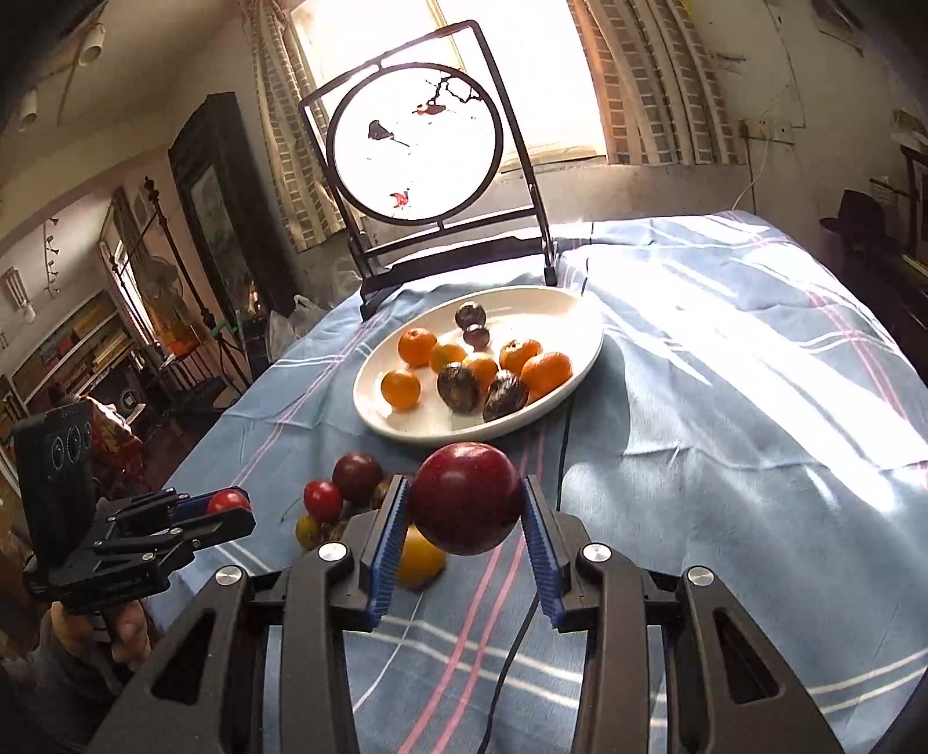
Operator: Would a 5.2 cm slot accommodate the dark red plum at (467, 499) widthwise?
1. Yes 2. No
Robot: 1.
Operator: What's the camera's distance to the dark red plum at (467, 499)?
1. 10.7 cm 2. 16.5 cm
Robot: 1.
